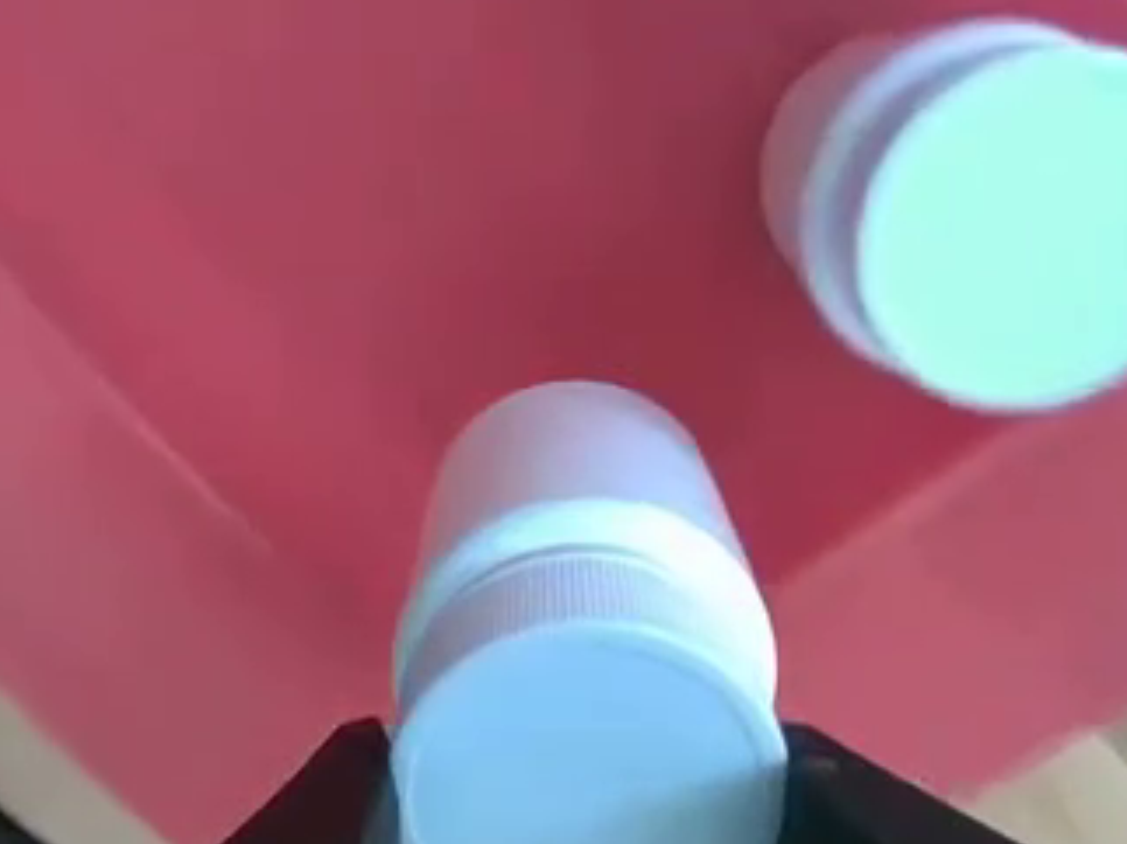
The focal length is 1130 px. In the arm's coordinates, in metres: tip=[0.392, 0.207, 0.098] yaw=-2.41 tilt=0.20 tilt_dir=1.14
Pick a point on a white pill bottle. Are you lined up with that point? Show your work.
White pill bottle: at (575, 541)
Spot straight below the gripper: (599, 761)
Error right in the image ≈ -0.005 m
Error up in the image ≈ 0.019 m
Image right, in the arm's axes = (cos(yaw), sin(yaw)) = (cos(-2.41), sin(-2.41)) = (-0.744, -0.668)
Image up, in the arm's axes = (-sin(yaw), cos(yaw)) = (0.668, -0.744)
Move = error right × image right + error up × image up = -0.005 × (-0.744, -0.668) + 0.019 × (0.668, -0.744) = (0.016, -0.011) m
Goal = tip + move = (0.392, 0.207) + (0.016, -0.011) = (0.408, 0.196) m
Length of the move = √(0.016² + (-0.011)²) = 0.019 m
Lined up (within 0.02 m)? 0.019 < 0.02, so yes
